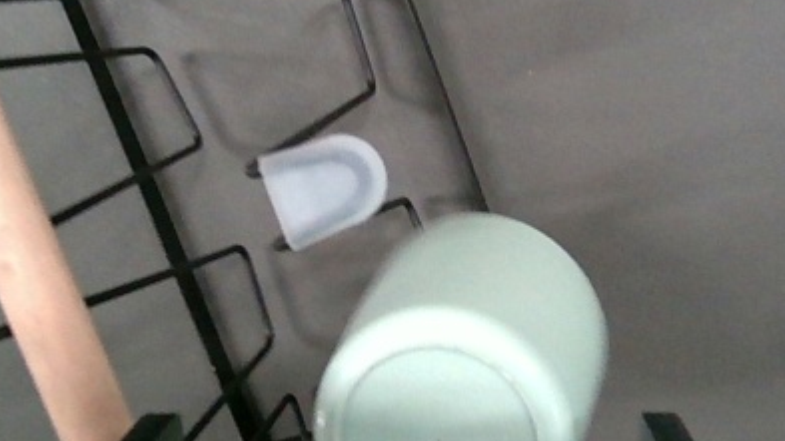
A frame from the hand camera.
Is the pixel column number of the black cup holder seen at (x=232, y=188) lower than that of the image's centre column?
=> yes
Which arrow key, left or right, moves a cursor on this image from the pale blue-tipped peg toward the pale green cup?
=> right
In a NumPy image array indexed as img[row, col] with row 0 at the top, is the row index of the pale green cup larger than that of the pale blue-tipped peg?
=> yes
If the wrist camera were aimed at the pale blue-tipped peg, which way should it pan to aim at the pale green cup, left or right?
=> right
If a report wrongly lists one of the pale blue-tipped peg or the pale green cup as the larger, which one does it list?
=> the pale blue-tipped peg
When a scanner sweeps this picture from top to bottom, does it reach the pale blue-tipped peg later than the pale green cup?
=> no
